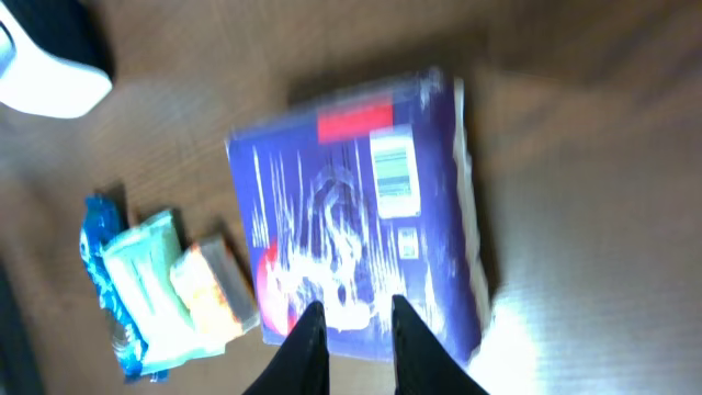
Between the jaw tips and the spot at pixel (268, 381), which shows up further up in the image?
The jaw tips.
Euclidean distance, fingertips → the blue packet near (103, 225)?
About 34 cm.
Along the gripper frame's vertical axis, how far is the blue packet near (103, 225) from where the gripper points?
Down: 9 cm.
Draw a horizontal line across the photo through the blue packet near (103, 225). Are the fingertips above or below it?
Below.
